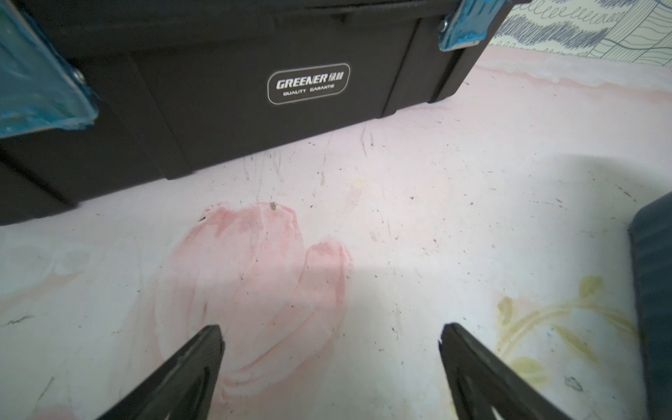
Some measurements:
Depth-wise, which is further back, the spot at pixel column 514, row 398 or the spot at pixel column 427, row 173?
The spot at pixel column 427, row 173.
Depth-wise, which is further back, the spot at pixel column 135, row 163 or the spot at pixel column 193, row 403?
The spot at pixel column 135, row 163.
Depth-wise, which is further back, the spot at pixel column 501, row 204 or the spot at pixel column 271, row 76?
The spot at pixel column 501, row 204.
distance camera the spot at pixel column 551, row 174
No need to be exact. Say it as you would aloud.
Nine inches.
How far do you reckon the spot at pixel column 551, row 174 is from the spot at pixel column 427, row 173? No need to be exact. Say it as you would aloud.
Five inches.
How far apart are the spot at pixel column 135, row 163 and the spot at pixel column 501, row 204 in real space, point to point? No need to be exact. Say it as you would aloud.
Eleven inches.
